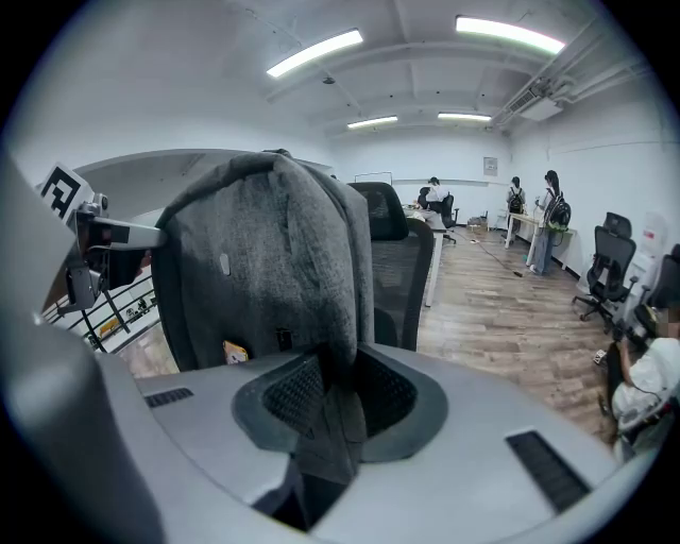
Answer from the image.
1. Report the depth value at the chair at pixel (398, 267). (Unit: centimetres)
50.8
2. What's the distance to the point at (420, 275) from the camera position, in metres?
0.490
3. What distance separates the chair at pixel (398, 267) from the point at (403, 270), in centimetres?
1.8
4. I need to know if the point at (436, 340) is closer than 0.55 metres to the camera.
no
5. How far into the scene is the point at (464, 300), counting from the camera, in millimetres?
1571
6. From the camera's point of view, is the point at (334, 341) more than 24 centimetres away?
no
